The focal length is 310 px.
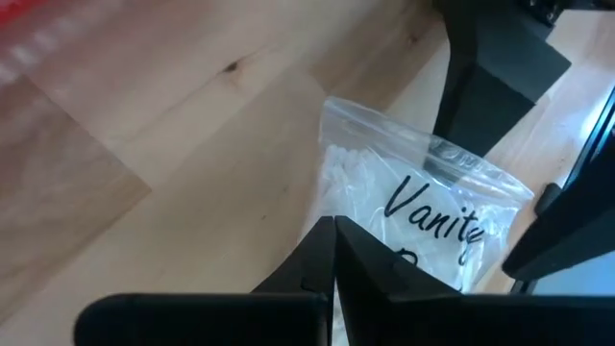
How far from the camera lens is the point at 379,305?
0.198 feet

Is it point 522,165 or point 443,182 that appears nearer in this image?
point 443,182

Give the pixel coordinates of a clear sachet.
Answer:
(423, 206)

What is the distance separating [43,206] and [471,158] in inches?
6.01

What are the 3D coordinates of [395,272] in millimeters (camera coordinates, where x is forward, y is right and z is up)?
(65, 18, -20)

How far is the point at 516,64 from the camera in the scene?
11.9 centimetres

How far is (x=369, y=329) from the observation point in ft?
0.217

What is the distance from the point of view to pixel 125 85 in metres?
0.099

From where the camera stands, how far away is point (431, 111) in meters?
0.164

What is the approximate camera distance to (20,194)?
8.7cm

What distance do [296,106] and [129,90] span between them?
6.0 cm

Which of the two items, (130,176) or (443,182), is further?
(443,182)

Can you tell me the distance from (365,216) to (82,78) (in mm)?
109

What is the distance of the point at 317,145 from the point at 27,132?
94 millimetres

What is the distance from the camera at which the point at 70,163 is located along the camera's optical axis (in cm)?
9.2

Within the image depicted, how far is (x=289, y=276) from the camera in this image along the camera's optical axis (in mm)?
63

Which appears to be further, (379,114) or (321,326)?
(379,114)

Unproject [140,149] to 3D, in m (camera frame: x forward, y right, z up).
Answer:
(0.101, -0.055, 0.009)
